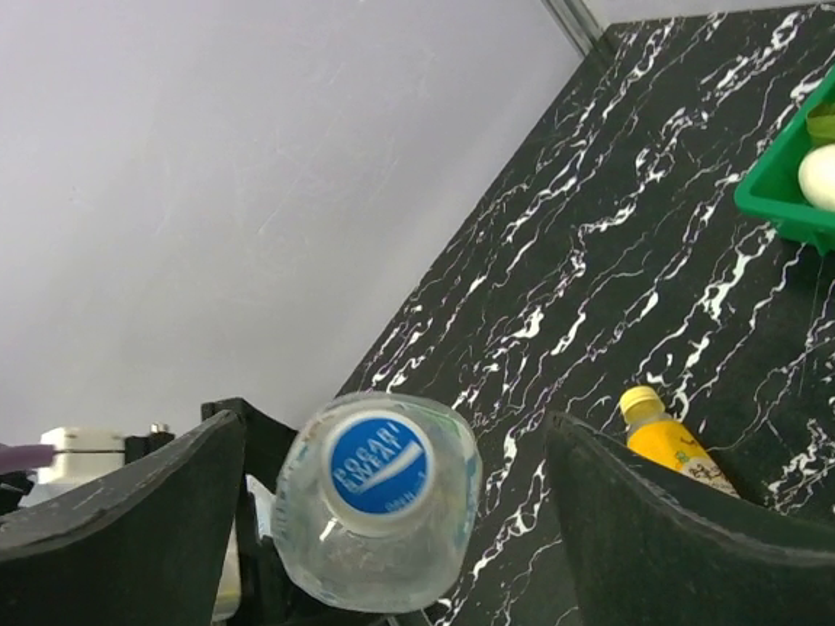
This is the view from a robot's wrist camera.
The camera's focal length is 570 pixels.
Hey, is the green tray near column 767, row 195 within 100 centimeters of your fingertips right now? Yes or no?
Yes
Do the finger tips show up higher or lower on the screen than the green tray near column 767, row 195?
Lower
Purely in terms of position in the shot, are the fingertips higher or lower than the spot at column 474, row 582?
Higher
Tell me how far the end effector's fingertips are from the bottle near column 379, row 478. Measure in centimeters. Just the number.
1.5
